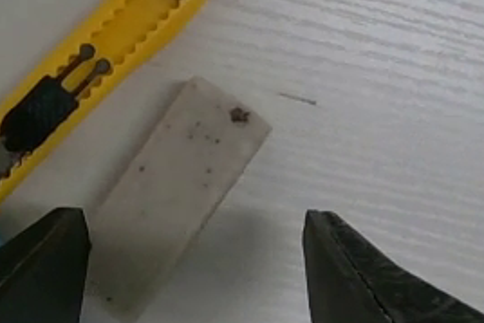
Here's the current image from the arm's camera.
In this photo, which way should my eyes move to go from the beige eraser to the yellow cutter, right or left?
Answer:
left
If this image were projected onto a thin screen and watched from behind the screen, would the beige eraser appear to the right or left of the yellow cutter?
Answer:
left
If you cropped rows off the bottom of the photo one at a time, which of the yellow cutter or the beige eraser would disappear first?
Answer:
the beige eraser
